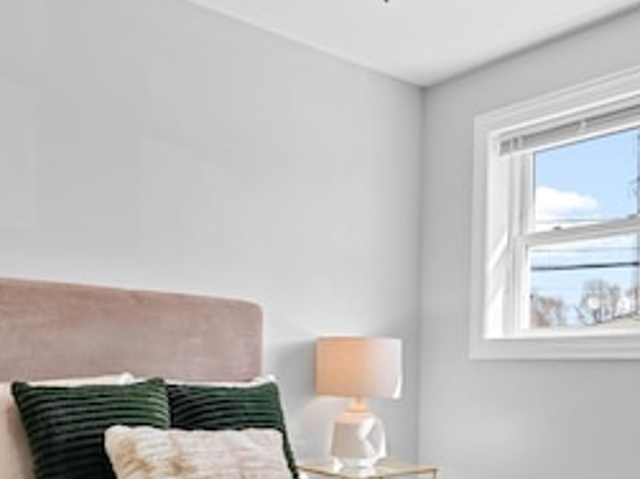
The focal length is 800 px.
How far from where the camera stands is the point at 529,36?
372 centimetres

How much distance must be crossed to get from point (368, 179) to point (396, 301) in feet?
2.17

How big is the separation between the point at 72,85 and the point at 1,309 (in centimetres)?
93

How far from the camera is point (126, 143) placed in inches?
136

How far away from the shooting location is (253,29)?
12.7 ft

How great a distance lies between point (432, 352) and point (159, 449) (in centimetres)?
206

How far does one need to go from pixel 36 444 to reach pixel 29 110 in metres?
1.30

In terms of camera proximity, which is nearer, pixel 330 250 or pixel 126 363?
pixel 126 363

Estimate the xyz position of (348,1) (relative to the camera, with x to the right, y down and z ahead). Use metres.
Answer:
(0.14, -0.98, 3.53)

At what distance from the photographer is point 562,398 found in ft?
11.2

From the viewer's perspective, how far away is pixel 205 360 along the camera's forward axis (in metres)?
3.40

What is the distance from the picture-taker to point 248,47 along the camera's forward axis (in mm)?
3841

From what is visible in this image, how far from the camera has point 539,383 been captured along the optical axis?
3.53 meters

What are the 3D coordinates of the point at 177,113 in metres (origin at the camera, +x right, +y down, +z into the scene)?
(-0.58, -0.51, 3.60)

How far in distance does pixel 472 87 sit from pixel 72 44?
6.29ft

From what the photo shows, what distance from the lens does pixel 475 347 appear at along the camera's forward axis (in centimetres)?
391

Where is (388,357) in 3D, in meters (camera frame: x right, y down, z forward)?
(0.33, 0.55, 3.63)

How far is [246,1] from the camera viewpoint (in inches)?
142

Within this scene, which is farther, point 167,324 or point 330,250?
point 330,250

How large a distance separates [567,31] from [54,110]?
2194 millimetres
